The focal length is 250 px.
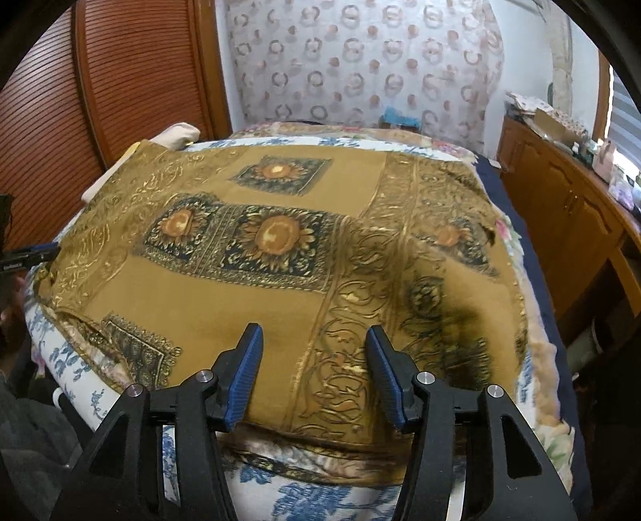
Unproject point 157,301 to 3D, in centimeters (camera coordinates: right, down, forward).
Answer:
(-11.3, 2.6, 15.1)

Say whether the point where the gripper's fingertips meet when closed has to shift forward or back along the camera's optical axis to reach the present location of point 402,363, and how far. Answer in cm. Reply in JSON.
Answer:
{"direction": "back", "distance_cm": 4.4}

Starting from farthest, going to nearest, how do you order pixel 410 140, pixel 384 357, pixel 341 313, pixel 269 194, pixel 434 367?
pixel 410 140
pixel 269 194
pixel 341 313
pixel 434 367
pixel 384 357

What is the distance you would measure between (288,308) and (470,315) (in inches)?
3.98

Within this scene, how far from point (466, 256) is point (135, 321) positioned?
23.6cm

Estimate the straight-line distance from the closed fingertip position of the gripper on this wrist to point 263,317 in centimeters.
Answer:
3.2

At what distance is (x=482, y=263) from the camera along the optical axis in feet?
0.46

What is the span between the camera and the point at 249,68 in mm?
1632

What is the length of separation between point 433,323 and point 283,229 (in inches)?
4.77

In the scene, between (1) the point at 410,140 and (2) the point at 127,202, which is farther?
(1) the point at 410,140

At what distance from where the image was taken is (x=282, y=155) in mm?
318

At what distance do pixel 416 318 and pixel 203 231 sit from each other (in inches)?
6.98

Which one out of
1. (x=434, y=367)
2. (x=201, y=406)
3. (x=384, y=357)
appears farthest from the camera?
(x=434, y=367)

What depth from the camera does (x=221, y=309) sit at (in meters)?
0.14

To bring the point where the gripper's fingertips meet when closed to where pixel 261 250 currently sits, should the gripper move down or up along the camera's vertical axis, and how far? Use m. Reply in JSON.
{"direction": "up", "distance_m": 0.047}

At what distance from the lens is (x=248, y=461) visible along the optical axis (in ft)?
0.30

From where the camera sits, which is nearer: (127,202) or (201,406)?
(201,406)

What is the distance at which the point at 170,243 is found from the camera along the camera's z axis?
0.19 meters

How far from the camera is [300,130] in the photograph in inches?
50.00

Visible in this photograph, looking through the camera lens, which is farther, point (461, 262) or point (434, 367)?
point (461, 262)

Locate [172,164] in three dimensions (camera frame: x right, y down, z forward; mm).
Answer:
(-242, -171, 346)

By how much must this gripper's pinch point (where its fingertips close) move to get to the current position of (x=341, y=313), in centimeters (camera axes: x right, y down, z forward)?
(1.4, -0.9, 0.7)

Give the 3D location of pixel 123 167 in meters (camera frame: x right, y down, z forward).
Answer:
(-0.373, -0.191, 0.346)

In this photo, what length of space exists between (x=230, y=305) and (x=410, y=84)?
2.10m

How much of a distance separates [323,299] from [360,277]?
27mm

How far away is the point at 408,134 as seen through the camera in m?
1.19

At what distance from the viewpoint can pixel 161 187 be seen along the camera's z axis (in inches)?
11.57
